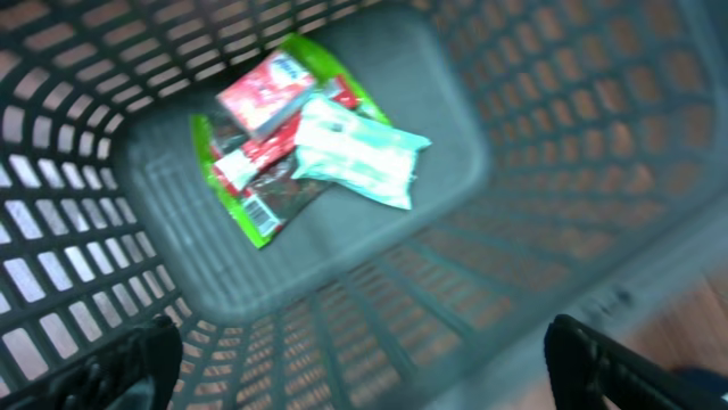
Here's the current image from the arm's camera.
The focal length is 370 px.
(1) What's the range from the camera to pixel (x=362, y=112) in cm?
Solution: 38.0
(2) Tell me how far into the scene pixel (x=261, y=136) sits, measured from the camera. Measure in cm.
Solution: 33.3
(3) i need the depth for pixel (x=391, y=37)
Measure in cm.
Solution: 40.3
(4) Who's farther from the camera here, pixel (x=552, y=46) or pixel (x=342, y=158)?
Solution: pixel (x=342, y=158)
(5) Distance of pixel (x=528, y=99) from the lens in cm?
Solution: 33.6
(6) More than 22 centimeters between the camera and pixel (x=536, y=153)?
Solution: Yep
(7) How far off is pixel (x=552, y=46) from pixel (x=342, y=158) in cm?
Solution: 19.9
